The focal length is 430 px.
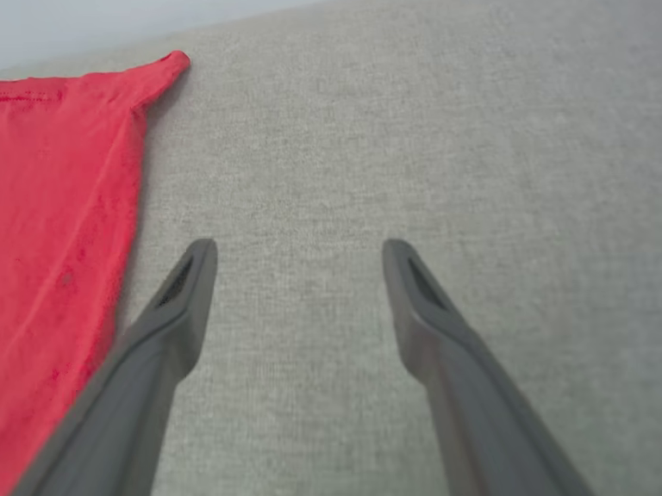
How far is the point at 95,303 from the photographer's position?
0.598ft

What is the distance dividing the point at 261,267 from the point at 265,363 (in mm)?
41

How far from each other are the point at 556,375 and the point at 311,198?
0.118 m

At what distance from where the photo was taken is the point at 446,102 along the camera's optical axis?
0.216m

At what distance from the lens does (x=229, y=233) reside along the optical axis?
193mm

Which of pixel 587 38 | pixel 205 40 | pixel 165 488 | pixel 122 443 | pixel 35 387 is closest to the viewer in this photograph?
pixel 122 443

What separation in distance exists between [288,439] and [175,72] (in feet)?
0.730

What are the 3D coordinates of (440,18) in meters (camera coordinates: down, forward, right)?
(-0.140, 0.255, 0.066)

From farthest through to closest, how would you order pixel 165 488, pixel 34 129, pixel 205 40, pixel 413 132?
pixel 205 40, pixel 34 129, pixel 413 132, pixel 165 488

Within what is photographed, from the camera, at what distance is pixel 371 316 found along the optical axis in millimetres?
167

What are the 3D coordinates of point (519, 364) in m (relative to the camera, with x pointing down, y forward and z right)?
(0.041, 0.155, 0.066)

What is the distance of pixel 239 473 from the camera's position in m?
0.148

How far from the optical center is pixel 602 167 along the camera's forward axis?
0.189m

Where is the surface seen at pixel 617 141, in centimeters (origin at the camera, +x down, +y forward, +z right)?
(-4.8, 19.5, 12.8)

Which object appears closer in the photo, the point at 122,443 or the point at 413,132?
the point at 122,443

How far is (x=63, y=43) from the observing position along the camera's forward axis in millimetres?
463

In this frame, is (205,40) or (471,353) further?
(205,40)

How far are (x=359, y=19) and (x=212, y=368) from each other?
0.760 feet

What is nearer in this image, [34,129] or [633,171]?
[633,171]

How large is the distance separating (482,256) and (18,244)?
0.227 metres

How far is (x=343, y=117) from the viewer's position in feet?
0.721

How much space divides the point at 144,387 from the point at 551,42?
0.259 meters

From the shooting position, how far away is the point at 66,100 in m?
0.263
